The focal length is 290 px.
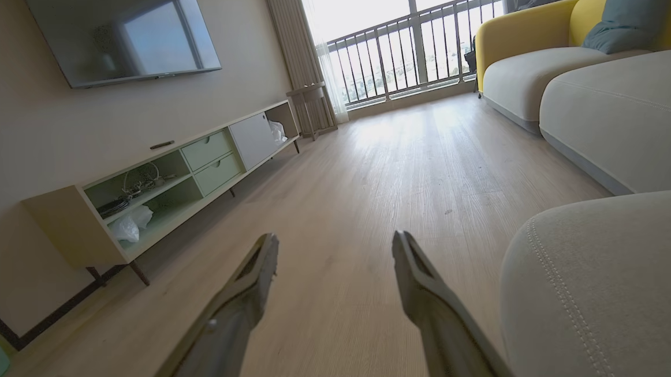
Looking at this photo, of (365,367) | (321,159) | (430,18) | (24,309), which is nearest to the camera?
(365,367)

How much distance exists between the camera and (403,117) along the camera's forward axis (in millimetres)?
2735

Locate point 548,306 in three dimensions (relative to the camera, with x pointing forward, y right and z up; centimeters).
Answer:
(30.8, 23.5, -13.0)

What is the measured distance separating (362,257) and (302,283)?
215mm

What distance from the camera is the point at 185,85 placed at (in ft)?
6.21

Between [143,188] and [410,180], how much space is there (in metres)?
1.30

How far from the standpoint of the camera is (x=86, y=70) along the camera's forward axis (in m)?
1.30

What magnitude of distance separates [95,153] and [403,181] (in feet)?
4.93

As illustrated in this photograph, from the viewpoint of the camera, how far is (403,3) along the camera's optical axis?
2.92 meters

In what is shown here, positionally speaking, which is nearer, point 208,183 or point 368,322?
point 368,322

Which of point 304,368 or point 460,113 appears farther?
point 460,113

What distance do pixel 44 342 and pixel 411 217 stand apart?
151.7cm

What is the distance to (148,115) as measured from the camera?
1.62 metres

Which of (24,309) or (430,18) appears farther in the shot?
(430,18)

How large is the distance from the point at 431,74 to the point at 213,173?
2584mm

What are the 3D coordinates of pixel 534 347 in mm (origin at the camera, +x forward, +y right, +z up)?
(319, 228, -182)

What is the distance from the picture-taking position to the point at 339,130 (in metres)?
3.02

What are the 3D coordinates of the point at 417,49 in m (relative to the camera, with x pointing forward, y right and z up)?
(3.054, 0.875, 1.472)

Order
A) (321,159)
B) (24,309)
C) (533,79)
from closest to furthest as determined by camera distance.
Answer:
(24,309)
(533,79)
(321,159)

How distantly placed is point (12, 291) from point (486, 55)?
3008 millimetres

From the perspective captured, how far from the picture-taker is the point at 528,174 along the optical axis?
3.779 ft

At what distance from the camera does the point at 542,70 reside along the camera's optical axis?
129.2 cm

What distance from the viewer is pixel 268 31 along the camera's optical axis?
9.790 feet
